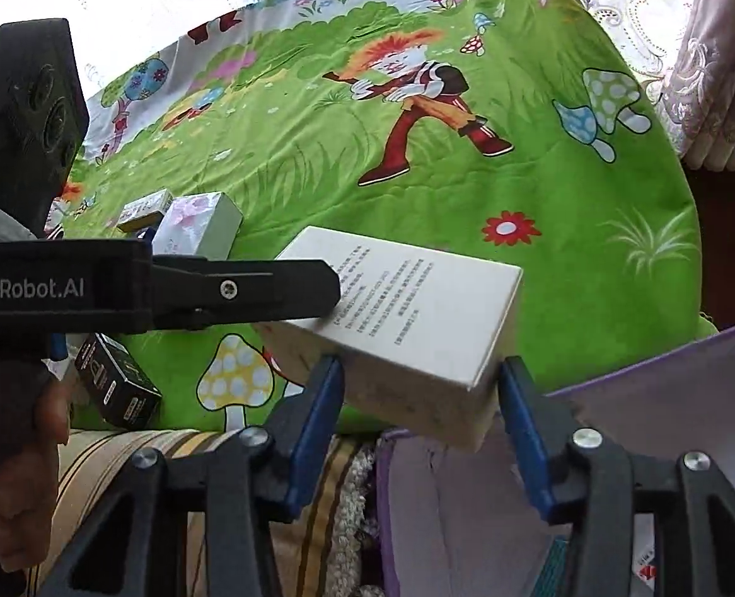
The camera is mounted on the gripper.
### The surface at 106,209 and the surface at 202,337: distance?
around 0.315 meters

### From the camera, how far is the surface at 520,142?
around 0.255 meters

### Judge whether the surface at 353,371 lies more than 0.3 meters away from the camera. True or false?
false

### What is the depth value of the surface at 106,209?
around 0.429 meters

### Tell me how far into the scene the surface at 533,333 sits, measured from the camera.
around 0.196 meters

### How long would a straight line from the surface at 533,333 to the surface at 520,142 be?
around 0.150 meters

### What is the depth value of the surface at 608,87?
around 0.205 meters

